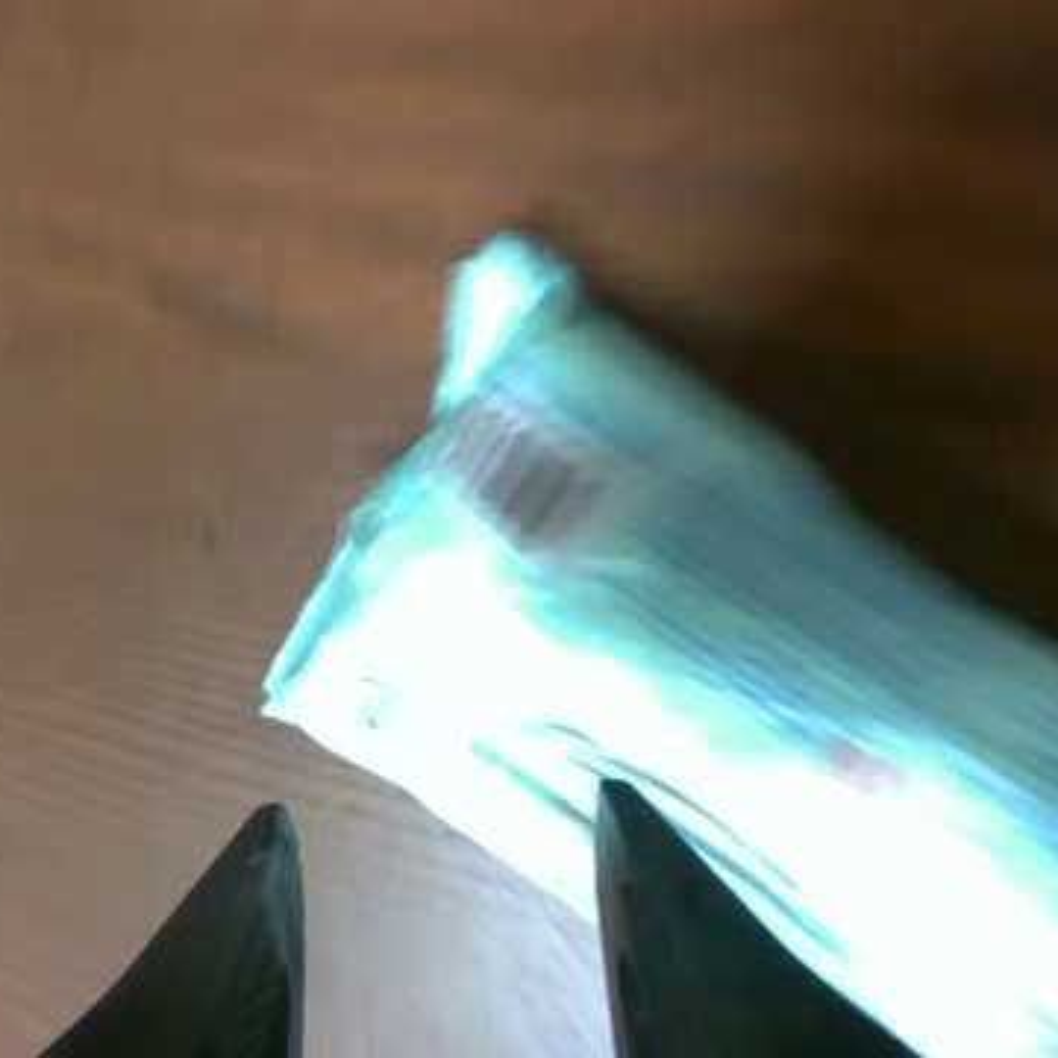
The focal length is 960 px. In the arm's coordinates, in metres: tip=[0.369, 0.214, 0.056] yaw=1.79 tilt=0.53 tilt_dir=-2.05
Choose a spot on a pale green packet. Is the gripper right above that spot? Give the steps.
Pale green packet: at (612, 603)
Going straight down, the gripper lands at: (543, 746)
Error right in the image ≈ 0.009 m
Error up in the image ≈ 0.022 m
Image right, in the arm's axes = (cos(yaw), sin(yaw)) = (cos(1.79), sin(1.79)) = (-0.217, 0.976)
Image up, in the arm's axes = (-sin(yaw), cos(yaw)) = (-0.976, -0.217)
Move = error right × image right + error up × image up = 0.009 × (-0.217, 0.976) + 0.022 × (-0.976, -0.217) = (-0.023, 0.004) m
New position = tip + move = (0.369, 0.214) + (-0.023, 0.004) = (0.346, 0.218) m
Distance to move = √((-0.023)² + 0.004²) = 0.023 m
Lined up (within 0.02 m)? 0.023 ≥ 0.02, so no
